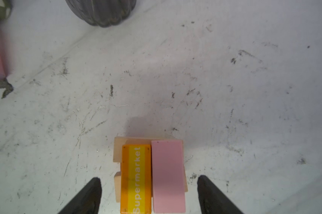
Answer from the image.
Q1. Is the pink block at <168, 175> left or right of the robot hand?
A. right B. left
A1. A

Q2. Determine if the orange block at <135, 179> is positioned left of the end effector.
A. No B. Yes
A2. B

Q3. Looking at this photo, what's the depth of the pink block at <168, 175>?
A. 6.4 centimeters B. 12.3 centimeters
A3. B

